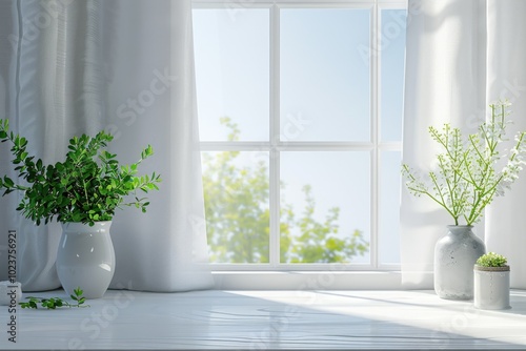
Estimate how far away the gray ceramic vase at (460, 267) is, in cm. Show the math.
Edge pixels: (459, 224), (459, 300)
Actual size ~ 27.8 cm
Apparent size = 300 - 224 = 76 px
Focal length ~ 580 px
Depth = focal length * actual size / apparent size = 580 * 27.8 / 76 = 212.2 cm
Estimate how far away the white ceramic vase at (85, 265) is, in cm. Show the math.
Edge pixels: (86, 224), (87, 299)
Actual size ~ 27.5 cm
Apparent size = sqrt((87 - 86)**2 + (299 - 224)**2) = 75 px
Depth = focal length * actual size / apparent size = 580 * 27.5 / 75 = 212.7 cm
